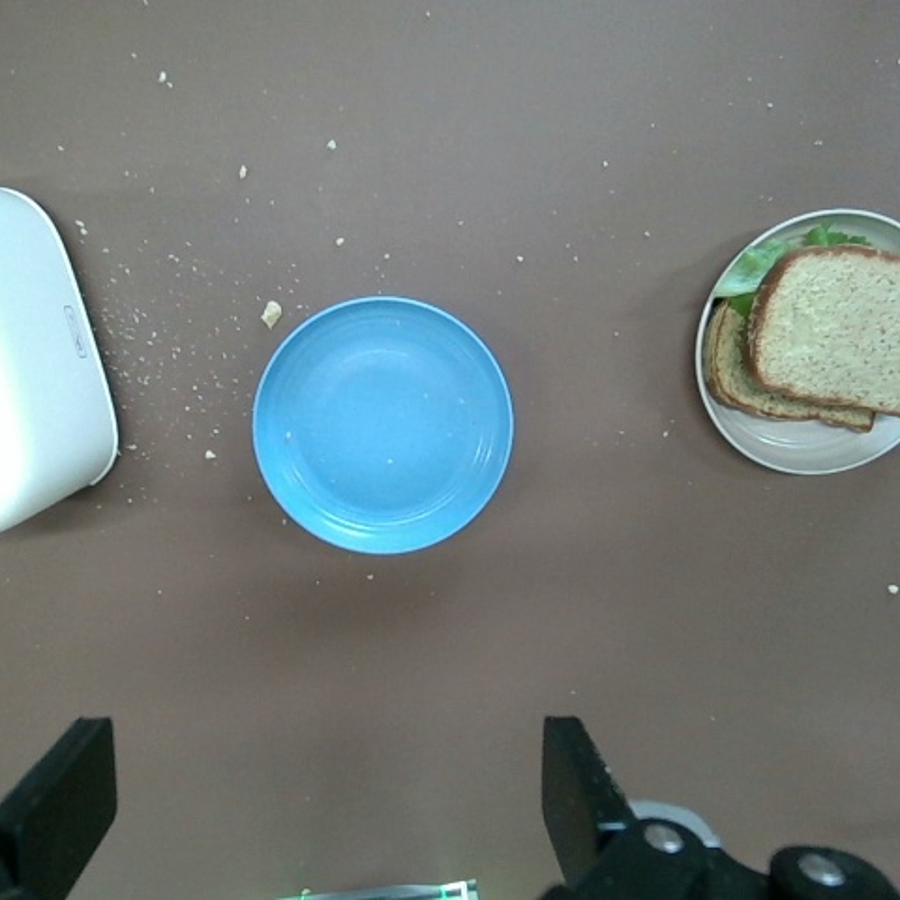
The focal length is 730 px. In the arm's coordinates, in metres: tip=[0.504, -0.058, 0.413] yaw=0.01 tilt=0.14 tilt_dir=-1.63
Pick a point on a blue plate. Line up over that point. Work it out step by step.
Blue plate: pixel (381, 402)
Where the gripper would land: (369, 416)
Offset right in the picture: about 0.009 m
Offset up in the picture: about 0.011 m
Picture right, in the arm's axes = (cos(yaw), sin(yaw)) = (cos(0.01), sin(0.01)) = (1.000, 0.010)
Picture up, in the arm's axes = (-sin(yaw), cos(yaw)) = (-0.010, 1.000)
Move = offset right * picture right + offset up * picture up = 0.009 * (1.000, 0.010) + 0.011 * (-0.010, 1.000) = (0.009, 0.011) m
Goal = tip + move = (0.504, -0.058) + (0.009, 0.011) = (0.513, -0.047) m
Length of the move = sqrt(0.009^2 + 0.011^2) = 0.014 m
Lined up before the move (within 0.02 m)? 0.014 < 0.02, so yes
